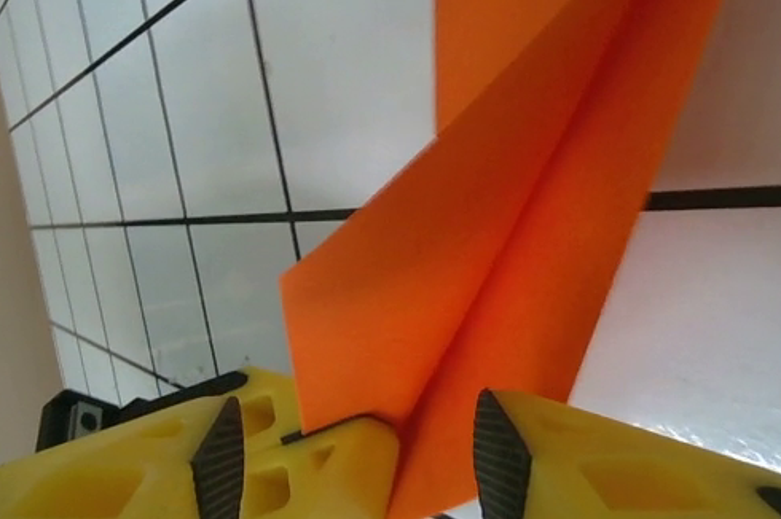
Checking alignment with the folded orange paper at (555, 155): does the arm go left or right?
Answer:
Right.
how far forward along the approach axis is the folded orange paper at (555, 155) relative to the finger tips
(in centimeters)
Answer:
5.7 cm.
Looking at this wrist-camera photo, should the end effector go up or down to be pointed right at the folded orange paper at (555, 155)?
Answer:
Up.
